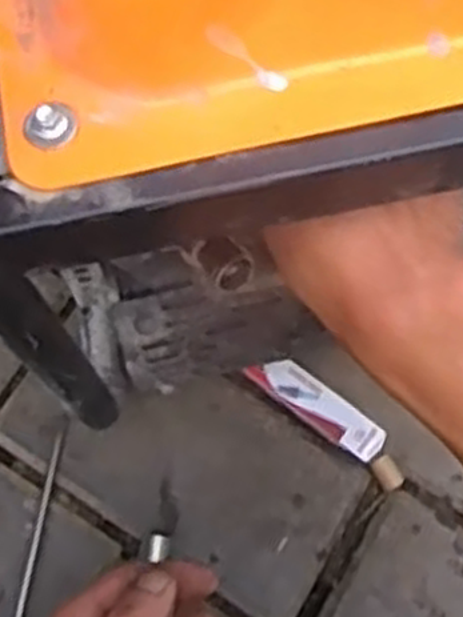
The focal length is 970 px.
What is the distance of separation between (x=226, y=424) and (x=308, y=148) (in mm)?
382

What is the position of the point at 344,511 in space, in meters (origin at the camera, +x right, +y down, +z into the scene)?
(0.075, 0.132, 0.653)

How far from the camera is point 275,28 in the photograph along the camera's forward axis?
0.305m

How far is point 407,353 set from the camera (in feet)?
1.137

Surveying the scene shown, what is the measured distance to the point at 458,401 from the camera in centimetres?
33.5

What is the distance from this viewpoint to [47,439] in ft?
2.227

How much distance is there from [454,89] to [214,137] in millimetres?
81

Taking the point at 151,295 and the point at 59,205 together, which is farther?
the point at 151,295

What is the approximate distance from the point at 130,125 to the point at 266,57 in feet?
0.165

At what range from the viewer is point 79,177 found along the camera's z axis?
31.4 centimetres

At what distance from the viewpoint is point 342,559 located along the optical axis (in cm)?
64.8

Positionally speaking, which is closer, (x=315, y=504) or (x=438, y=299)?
(x=438, y=299)

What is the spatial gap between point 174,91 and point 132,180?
0.033 metres

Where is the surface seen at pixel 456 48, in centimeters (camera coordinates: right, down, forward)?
(7.6, -8.8, 31.7)

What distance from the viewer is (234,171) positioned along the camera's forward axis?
313 mm

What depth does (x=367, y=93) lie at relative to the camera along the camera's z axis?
0.315m

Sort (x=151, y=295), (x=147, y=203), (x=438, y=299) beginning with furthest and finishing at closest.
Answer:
(x=151, y=295), (x=438, y=299), (x=147, y=203)

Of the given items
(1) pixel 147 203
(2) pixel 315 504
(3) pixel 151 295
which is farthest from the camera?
(2) pixel 315 504

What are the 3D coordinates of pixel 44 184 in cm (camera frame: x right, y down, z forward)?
(-6.1, -4.1, 31.6)

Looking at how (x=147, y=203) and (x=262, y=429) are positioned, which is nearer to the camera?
(x=147, y=203)

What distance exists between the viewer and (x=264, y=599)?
64.6 cm

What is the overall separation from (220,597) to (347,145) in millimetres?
420

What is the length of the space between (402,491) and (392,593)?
0.064 m
